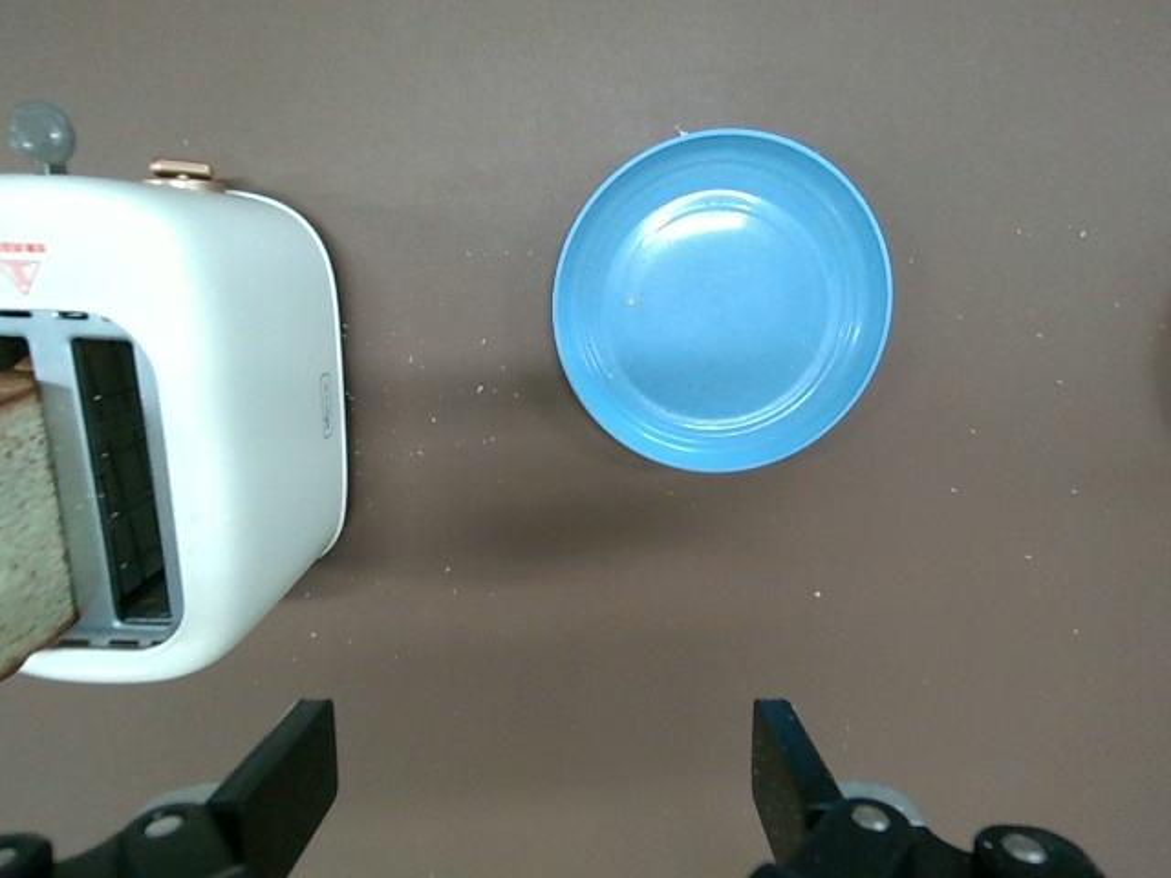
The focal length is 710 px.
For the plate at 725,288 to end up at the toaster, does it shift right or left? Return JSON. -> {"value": "left"}
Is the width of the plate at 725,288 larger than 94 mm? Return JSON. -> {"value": true}
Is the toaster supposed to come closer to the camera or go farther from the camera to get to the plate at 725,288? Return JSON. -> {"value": "farther"}
